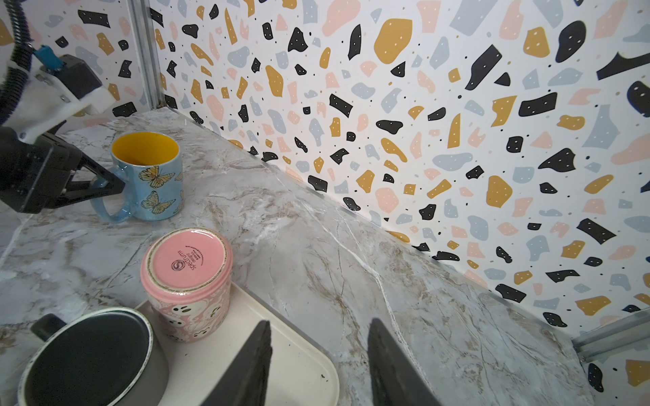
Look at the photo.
Could you work out the full three-part move from my fingertips to the black mug at x=98, y=362?
18.0cm to the left, then 10.8cm down, then 5.1cm forward
Am I to the right of the blue butterfly mug at x=145, y=154, meaning I should slide left?
yes
Please report the left/right offset of the pink ghost mug at x=186, y=268 from the gripper.
13.6cm to the left
